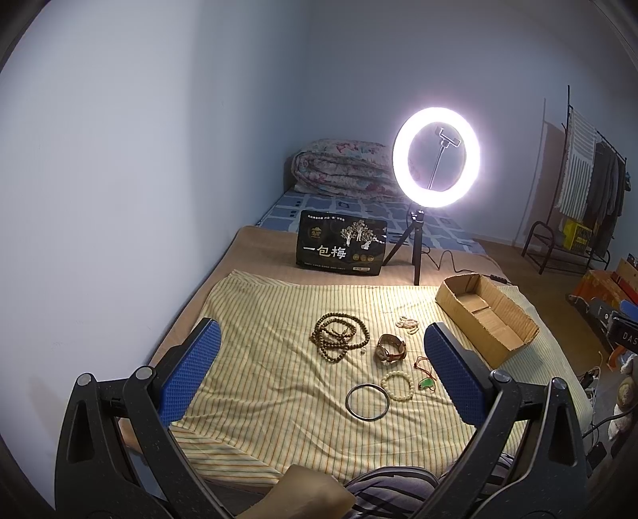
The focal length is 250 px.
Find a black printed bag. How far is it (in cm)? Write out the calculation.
Pixel: (342, 244)
Endpoints: (296, 237), (385, 249)
Size in the image = sqrt((385 - 296)^2 + (249 - 237)^2) = 90 px
Real size: about 23.8 cm
Depth = focal length * real size / size in the image = 250 * 23.8 / 90 = 66.1 cm
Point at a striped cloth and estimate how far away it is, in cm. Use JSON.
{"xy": [279, 379], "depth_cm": 36.0}
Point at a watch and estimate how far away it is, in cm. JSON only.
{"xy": [391, 348], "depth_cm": 43.5}
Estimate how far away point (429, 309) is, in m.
0.545
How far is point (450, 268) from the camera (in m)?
0.736
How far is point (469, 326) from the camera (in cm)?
44.5
